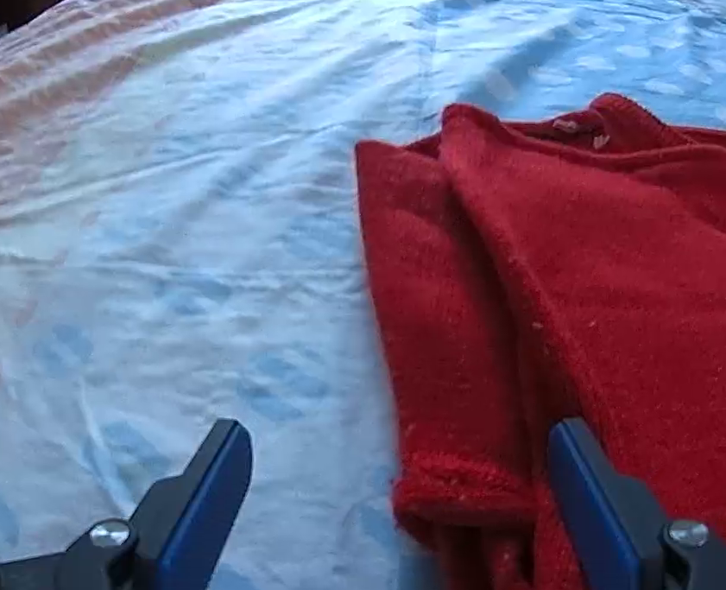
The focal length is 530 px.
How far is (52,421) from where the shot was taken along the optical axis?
0.15m

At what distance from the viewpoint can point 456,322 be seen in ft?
0.47

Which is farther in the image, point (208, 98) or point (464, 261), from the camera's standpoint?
point (208, 98)

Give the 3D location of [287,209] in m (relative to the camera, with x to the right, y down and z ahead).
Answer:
(-0.031, -0.035, 0.216)

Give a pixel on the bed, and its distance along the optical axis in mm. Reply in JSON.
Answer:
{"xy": [205, 185], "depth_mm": 231}

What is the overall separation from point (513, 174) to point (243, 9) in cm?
36.8

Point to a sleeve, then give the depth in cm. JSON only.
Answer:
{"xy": [436, 307], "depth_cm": 14.8}

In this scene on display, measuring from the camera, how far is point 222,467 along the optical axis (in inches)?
3.84

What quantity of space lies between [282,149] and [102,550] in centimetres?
21.2

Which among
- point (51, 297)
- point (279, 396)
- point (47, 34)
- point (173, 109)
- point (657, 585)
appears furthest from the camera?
point (47, 34)

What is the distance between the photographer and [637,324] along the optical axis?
0.465ft

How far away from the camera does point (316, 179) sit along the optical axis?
230 mm

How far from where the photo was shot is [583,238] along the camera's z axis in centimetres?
17.1

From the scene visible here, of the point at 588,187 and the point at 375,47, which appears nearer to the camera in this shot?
the point at 588,187

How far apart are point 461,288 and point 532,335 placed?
0.03 metres

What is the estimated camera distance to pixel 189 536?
0.08 metres

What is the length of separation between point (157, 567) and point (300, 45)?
0.36 metres

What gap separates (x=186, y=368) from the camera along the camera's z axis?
0.528ft

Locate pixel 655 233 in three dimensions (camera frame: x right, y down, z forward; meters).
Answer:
(0.110, -0.023, 0.177)
